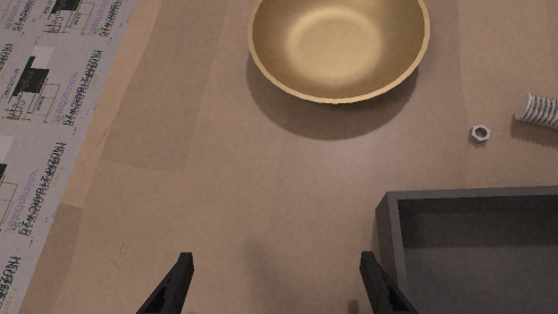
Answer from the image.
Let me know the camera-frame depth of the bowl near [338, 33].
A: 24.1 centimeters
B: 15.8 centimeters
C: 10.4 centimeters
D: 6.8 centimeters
A
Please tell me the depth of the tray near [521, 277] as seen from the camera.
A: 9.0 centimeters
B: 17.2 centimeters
B
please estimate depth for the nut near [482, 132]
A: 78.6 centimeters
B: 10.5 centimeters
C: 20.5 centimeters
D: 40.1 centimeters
C
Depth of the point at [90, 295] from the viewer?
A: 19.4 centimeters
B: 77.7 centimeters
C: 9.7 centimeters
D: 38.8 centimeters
A
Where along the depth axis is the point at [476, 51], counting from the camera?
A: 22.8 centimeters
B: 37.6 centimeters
A
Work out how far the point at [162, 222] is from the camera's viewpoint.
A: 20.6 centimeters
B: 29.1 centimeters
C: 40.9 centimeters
A
